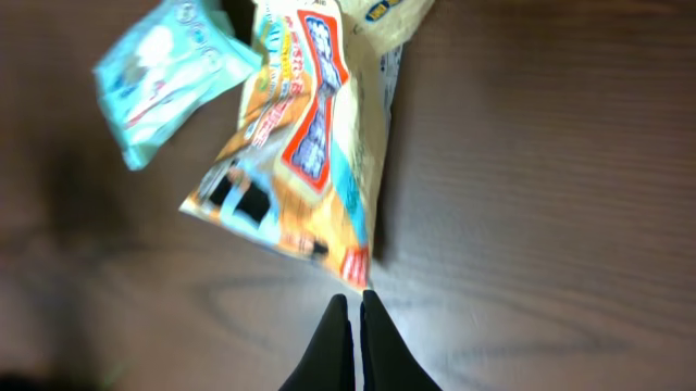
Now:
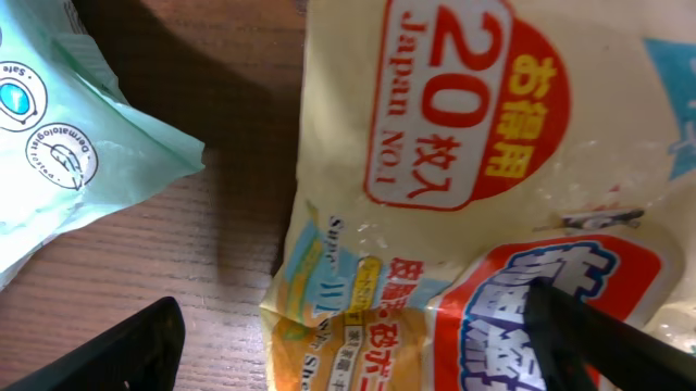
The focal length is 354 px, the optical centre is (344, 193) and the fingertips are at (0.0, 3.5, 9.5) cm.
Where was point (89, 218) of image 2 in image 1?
[220, 89]
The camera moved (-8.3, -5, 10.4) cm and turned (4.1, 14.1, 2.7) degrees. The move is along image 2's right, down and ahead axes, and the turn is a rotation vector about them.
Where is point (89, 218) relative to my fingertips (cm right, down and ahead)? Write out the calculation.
Same point in image 1: (220, 89)
Lens distortion: small
Without the rotation = (220, 89) rotated by (-4.1, -14.1, -2.7) degrees = (109, 113)
Shift in y = 113 - 218 = -105 px
Pixels from centre = 113 - 193 = -80 px
Depth = (focal length * move down - pixels from centre * move ahead) / shift = (354 * (-5) - (-80) * 10.4) / (-105) = (-1770 - (-832)) / (-105) = -938 / (-105) = 8.9 cm
Right of the camera = (x - centre x) * depth / focal length = (89 - 344) * 8.9 / 354 = -6.4 cm
Down from the camera = (y - centre y) * depth / focal length = (218 - 193) * 8.9 / 354 = 0.6 cm
From the fingertips = (right, down, depth) - fingertips = (-6.4, 0.6, 8.9) - (0.0, 3.5, 9.5) = (-6.4, -2.9, -0.6) cm
Would closing now pinch that exact spot? no
